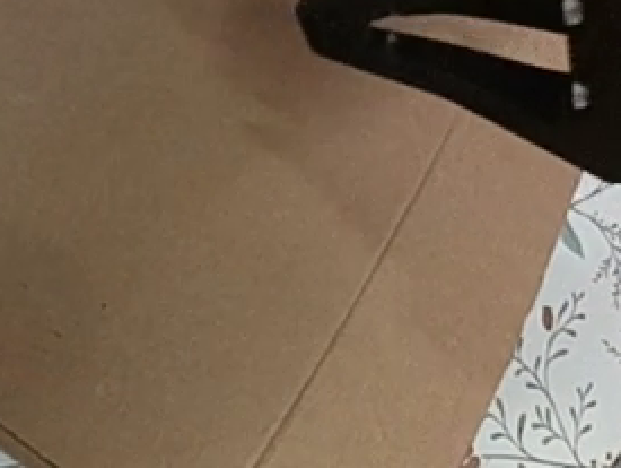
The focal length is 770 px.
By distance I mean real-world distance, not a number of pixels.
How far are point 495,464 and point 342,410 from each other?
0.423ft

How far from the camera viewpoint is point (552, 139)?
0.541 ft

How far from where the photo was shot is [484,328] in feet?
0.779

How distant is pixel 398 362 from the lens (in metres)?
0.219

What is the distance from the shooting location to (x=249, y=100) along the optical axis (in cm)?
21.7

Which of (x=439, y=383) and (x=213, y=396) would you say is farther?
(x=439, y=383)

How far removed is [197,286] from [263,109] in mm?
56

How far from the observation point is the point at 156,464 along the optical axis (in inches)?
7.10

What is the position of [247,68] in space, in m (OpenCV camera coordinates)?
(-0.018, -0.048, 0.219)

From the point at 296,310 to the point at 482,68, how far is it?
81mm

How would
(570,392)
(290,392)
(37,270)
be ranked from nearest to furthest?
(37,270), (290,392), (570,392)

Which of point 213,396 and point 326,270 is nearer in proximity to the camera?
point 213,396

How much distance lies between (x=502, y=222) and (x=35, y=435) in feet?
0.521

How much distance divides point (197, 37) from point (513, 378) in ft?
0.649

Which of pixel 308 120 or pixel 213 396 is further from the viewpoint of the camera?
pixel 308 120

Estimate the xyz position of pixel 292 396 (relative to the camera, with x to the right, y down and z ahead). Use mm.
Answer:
(-4, 43, 201)

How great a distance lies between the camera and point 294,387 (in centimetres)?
20.2

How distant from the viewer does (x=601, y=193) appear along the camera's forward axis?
37.3 centimetres

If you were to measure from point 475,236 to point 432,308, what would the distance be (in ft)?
0.099

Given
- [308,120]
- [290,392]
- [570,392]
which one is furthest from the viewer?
[570,392]

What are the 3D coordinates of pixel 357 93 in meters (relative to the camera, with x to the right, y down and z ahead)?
(0.015, -0.043, 0.234)

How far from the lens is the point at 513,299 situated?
9.69 inches

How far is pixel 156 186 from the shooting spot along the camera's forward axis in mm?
198
